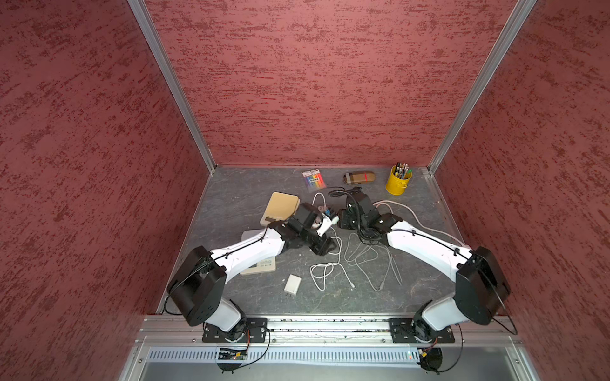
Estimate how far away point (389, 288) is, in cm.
84.6
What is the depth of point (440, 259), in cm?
48.9
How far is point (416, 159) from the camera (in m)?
1.232
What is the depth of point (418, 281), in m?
0.865
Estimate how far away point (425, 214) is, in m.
1.055
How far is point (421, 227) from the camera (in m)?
1.007
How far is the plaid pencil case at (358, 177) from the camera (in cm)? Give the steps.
Physical span ~ 17.5 cm
Endpoints: (342, 179), (375, 175)
Span in the image = sqrt((375 - 342)**2 + (179 - 175)**2) = 33 px
Focal length ~ 230 px
Depth = focal length * physical span / span in the image = 230 * 17.5 / 33 = 122.0 cm
